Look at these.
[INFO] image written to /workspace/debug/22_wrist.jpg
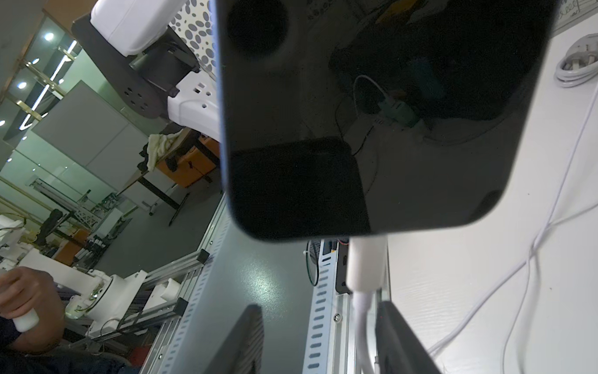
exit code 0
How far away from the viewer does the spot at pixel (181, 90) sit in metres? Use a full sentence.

The estimated depth of the spot at pixel (181, 90) from the camera is 0.378 m.

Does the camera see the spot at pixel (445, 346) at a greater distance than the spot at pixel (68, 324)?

No.

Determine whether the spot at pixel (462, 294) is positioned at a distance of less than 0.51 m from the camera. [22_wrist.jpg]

Yes.

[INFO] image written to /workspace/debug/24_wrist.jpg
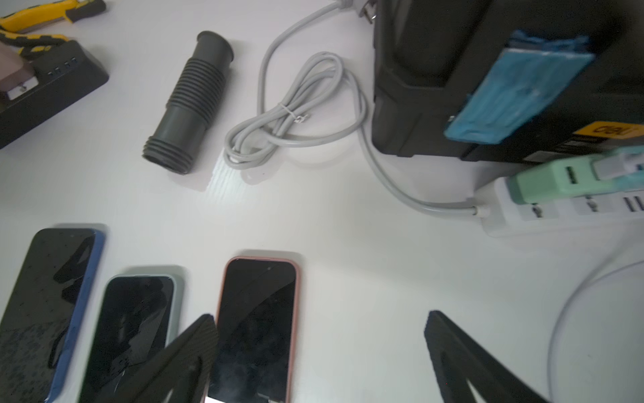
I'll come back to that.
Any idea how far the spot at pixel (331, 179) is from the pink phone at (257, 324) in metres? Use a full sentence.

The actual distance between the spot at pixel (331, 179) and the pink phone at (257, 324) is close to 0.153 m.

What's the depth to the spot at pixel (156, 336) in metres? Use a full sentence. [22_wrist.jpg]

The spot at pixel (156, 336) lies at roughly 0.778 m from the camera.

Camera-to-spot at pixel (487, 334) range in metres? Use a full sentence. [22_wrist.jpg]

As far as I can tell, the spot at pixel (487, 334) is 0.286 m from the camera.

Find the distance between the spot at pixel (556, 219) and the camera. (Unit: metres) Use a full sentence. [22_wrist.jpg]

From where the picture was taken, the spot at pixel (556, 219) is about 0.294 m away.

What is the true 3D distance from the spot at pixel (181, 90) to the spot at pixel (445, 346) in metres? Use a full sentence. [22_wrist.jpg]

The spot at pixel (181, 90) and the spot at pixel (445, 346) are 0.406 m apart.

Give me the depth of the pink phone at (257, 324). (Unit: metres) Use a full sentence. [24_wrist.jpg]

The pink phone at (257, 324) appears at a camera distance of 0.204 m.

